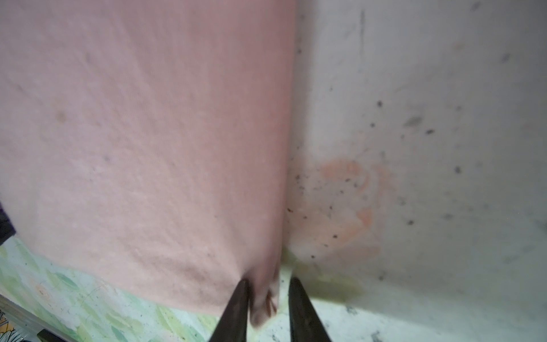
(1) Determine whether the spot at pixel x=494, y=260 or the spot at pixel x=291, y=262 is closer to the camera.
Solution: The spot at pixel x=494, y=260.
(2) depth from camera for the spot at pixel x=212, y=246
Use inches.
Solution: 3.6 inches.
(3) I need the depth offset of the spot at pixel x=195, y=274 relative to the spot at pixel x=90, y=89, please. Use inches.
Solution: 1.4 inches.
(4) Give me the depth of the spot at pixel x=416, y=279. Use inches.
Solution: 2.8 inches.
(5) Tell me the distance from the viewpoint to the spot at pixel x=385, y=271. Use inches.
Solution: 3.0 inches.
